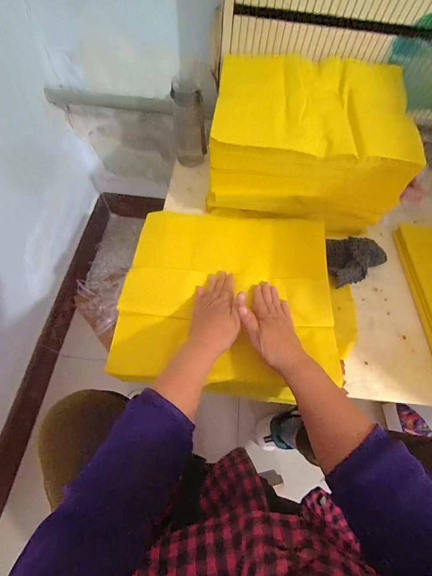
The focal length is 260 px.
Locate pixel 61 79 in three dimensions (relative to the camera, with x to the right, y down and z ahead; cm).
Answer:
(-41.9, -56.5, 70.3)

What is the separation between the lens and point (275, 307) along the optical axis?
43.4 centimetres

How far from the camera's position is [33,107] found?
27.05 inches

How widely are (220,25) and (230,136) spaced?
288mm

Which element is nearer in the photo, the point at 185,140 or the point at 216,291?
the point at 216,291

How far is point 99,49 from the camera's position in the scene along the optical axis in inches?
25.95

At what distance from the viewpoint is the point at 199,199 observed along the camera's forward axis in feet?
2.17

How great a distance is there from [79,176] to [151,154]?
26.2 centimetres

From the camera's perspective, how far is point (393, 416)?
0.77m

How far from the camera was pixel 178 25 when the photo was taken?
59.0 centimetres

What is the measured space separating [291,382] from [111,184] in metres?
1.01

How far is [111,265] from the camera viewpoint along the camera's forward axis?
1039mm

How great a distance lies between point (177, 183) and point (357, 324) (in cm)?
53.2

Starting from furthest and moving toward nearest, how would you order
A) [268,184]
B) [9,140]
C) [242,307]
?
[9,140], [268,184], [242,307]

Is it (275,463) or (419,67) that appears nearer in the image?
(419,67)

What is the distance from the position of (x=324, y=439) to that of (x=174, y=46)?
85.0 cm

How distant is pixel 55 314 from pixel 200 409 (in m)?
0.56

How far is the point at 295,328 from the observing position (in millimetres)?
445

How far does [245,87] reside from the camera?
19.63 inches

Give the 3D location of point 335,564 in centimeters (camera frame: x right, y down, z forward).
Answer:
(9.5, 21.7, 20.4)

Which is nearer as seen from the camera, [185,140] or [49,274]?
[185,140]

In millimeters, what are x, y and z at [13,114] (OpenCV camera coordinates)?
(-497, -424, 635)

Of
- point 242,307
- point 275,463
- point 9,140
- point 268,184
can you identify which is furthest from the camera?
point 275,463
